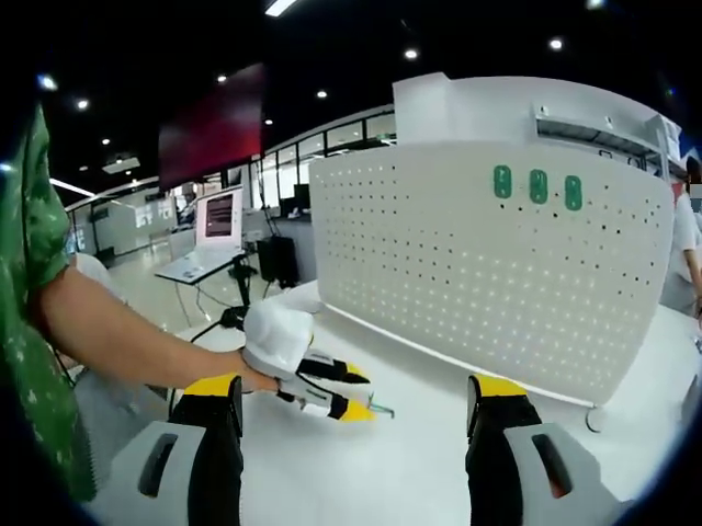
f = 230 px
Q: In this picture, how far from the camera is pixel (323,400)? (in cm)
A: 24.2 cm
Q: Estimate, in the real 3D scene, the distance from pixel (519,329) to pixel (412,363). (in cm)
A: 19.9 cm
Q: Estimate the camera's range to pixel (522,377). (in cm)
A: 28.1 cm
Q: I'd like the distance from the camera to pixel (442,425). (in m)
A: 0.255 m
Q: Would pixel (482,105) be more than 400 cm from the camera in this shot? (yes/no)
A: no
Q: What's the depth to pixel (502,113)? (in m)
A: 1.705 m
